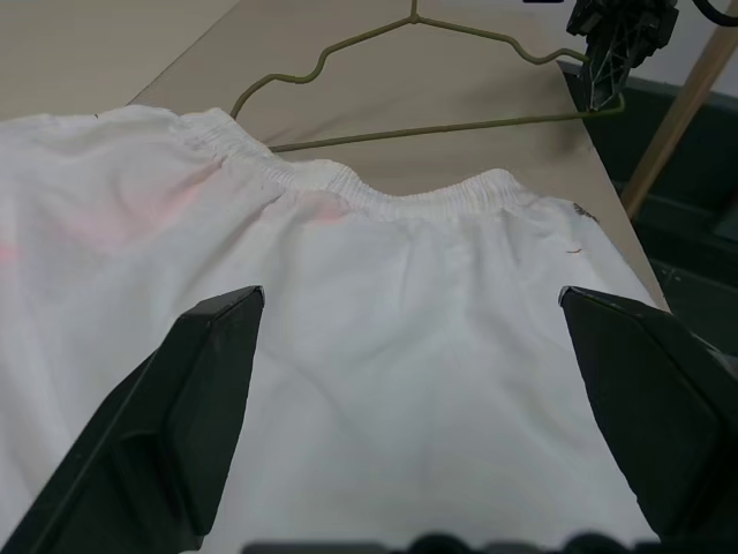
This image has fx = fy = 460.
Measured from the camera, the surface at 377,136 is 34 cm away.
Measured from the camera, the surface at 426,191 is 30 cm away.
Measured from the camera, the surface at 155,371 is 7 cm away.
